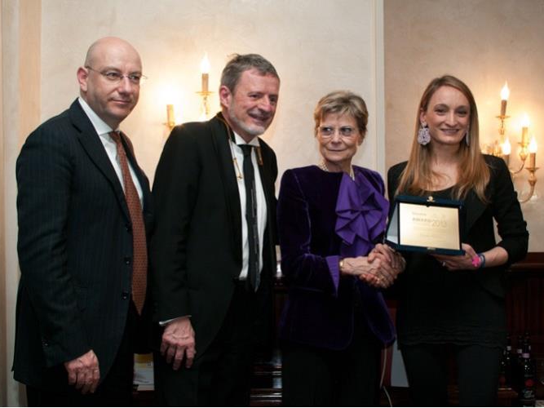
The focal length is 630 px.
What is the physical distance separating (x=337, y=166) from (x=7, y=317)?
1942 mm

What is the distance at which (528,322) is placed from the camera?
190 inches

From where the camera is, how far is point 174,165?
7.52 ft

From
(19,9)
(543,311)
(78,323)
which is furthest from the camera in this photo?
(543,311)

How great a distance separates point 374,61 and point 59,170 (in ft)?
7.32

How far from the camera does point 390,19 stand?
5414 mm

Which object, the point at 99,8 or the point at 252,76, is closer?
the point at 252,76

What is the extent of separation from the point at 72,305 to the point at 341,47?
7.73ft

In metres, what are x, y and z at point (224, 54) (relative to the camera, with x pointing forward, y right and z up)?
(3.78, -0.28, 0.89)

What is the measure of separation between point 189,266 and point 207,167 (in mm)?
367

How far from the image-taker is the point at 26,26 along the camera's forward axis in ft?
11.2

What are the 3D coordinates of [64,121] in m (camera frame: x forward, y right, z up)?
(2.14, -0.70, 0.28)

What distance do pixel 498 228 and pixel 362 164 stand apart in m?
1.31

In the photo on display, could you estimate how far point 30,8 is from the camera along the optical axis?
3479 mm

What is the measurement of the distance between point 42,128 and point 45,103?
5.45 feet

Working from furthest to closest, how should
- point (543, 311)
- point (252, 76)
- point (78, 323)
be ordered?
point (543, 311)
point (252, 76)
point (78, 323)

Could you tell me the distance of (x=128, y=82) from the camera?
2.25 m

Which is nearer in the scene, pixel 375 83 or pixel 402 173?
pixel 402 173

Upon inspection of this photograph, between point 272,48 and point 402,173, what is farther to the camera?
point 272,48

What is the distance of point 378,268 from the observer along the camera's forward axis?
2.34 meters

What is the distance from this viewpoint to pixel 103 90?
2.22 metres

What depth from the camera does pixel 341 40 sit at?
373cm

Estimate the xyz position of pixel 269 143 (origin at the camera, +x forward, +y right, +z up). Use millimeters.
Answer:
(3780, -14, 362)
